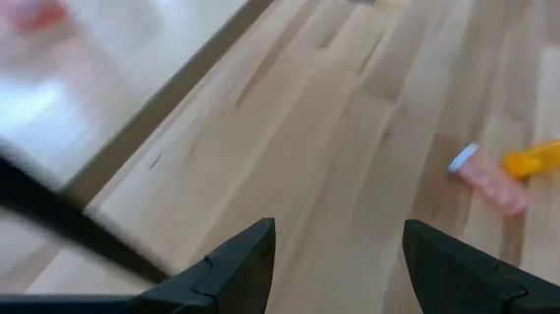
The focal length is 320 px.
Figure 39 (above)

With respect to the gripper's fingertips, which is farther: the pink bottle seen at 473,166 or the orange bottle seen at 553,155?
The orange bottle
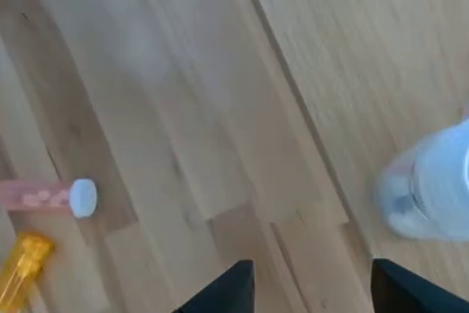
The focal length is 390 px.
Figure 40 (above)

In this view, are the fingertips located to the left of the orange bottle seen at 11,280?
No
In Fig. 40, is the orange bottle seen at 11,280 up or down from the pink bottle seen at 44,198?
Down
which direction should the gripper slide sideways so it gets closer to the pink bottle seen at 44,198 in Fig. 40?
Left
